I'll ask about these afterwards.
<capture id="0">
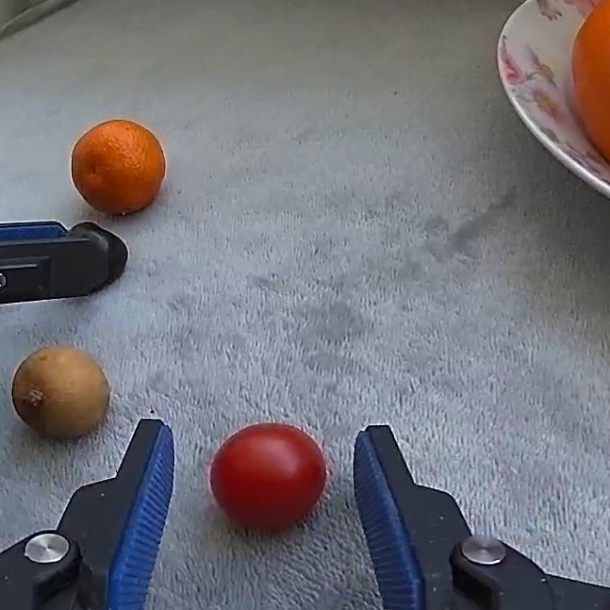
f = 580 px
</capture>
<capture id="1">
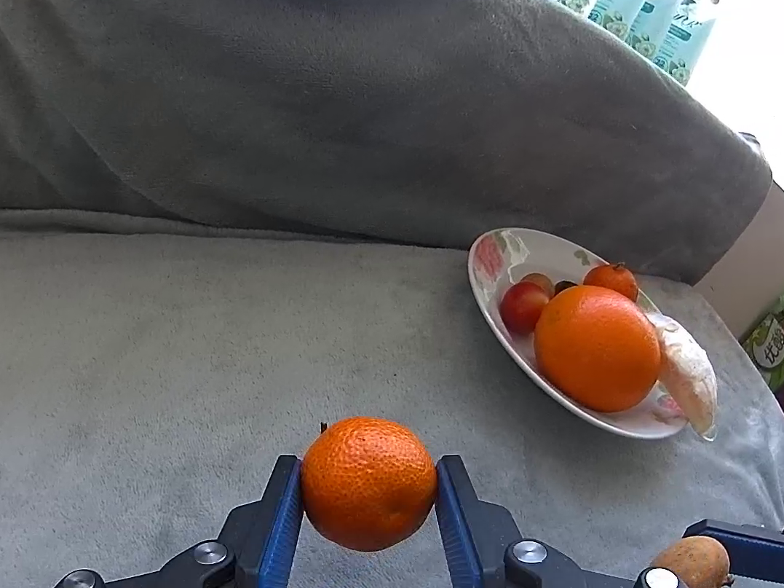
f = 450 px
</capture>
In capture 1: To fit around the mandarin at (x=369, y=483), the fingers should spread 3.4 cm.
